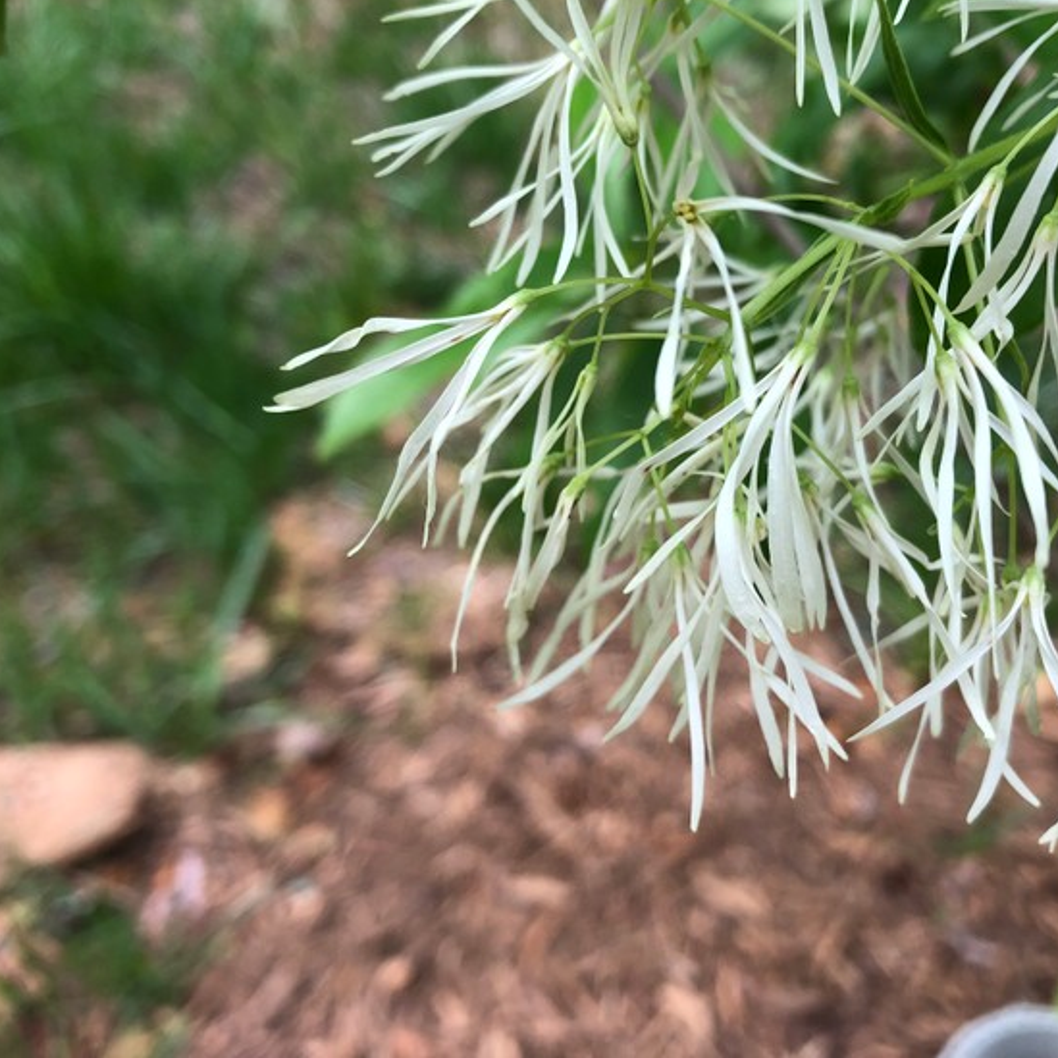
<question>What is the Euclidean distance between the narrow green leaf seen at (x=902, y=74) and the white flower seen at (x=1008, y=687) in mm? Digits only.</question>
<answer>67</answer>
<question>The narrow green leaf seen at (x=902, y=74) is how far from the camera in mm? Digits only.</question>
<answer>219</answer>
